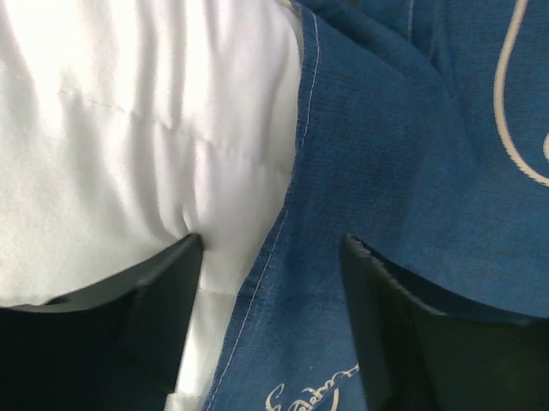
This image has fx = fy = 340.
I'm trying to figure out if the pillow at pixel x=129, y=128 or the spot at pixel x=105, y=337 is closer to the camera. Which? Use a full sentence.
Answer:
From the camera's viewpoint, the closer of the pillow at pixel x=129, y=128 and the spot at pixel x=105, y=337 is the spot at pixel x=105, y=337.
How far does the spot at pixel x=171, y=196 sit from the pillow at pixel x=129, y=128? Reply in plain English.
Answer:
Straight-line distance, the pillow at pixel x=129, y=128 to the spot at pixel x=171, y=196: 30 mm.
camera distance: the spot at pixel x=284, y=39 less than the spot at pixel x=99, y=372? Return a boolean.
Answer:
false
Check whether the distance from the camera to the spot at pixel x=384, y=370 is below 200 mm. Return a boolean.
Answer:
true
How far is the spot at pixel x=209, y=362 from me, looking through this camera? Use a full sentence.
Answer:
The spot at pixel x=209, y=362 sits 161 mm from the camera.
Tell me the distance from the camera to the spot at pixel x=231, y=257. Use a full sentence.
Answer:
The scene depth at the spot at pixel x=231, y=257 is 151 mm.
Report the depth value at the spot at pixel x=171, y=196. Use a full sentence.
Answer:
The z-distance from the camera to the spot at pixel x=171, y=196 is 138 mm.
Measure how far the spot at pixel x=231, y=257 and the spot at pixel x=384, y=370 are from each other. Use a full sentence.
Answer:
Between the spot at pixel x=231, y=257 and the spot at pixel x=384, y=370, the distance is 82 mm.
